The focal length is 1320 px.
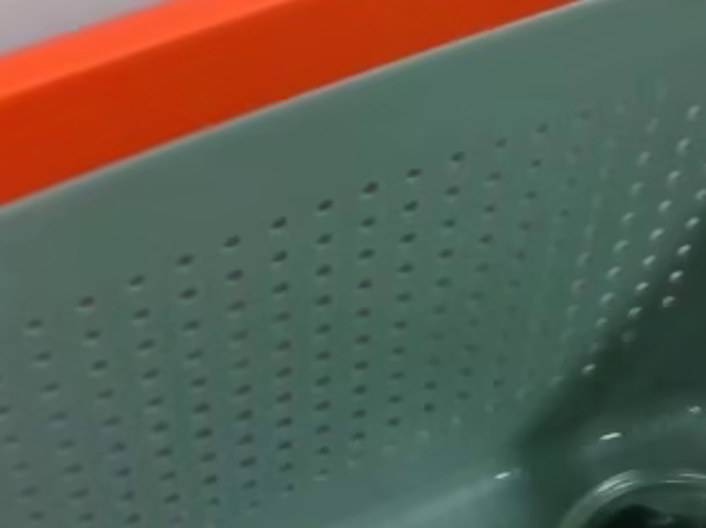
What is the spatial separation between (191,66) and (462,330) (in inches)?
4.90

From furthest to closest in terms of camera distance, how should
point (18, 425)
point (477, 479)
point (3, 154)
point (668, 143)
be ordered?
point (477, 479)
point (668, 143)
point (18, 425)
point (3, 154)

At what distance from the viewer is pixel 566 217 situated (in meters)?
0.301

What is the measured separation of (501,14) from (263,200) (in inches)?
2.18

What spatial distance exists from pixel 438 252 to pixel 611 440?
0.126 meters

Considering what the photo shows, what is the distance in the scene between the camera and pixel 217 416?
0.287 metres

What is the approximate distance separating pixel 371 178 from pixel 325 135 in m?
0.019

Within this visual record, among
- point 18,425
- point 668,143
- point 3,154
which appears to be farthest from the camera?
point 668,143

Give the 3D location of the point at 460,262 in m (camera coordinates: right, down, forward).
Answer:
(0.024, 0.000, 0.294)

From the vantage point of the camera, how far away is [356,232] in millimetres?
266

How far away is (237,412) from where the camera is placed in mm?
290

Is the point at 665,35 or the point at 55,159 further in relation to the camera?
the point at 665,35

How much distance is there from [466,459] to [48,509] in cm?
13.1

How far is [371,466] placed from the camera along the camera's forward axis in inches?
13.39

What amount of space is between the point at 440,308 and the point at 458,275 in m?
0.010

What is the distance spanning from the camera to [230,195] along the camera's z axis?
0.784ft

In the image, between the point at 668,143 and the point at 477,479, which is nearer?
the point at 668,143

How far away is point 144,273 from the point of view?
24.1 cm

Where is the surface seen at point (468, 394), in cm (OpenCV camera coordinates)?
(3.0, 3.4, 34.0)

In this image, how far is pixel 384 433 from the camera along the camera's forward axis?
331 mm

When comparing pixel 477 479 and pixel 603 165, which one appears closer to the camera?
pixel 603 165

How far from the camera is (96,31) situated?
0.687ft

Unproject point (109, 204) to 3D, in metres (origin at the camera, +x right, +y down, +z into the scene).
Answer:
(-0.041, -0.010, 0.224)
